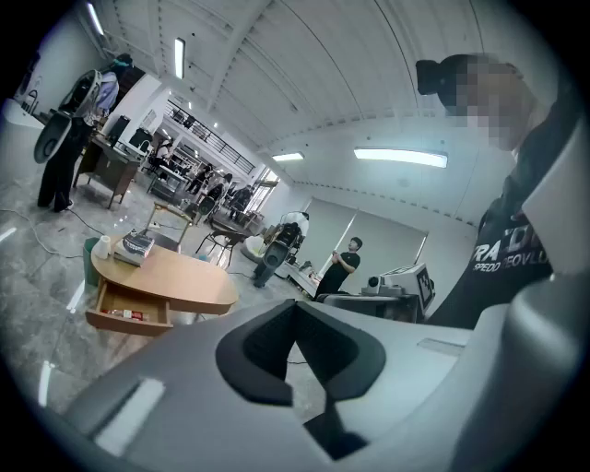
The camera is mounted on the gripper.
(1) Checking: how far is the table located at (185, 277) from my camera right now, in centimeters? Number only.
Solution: 75.9
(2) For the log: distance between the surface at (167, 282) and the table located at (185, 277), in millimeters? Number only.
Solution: 149
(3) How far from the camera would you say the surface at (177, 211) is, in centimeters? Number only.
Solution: 108.7
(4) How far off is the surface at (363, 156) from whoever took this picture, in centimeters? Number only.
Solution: 168.9
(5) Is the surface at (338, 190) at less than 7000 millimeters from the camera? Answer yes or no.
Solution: Yes
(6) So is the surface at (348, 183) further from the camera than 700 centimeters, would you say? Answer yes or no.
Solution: No
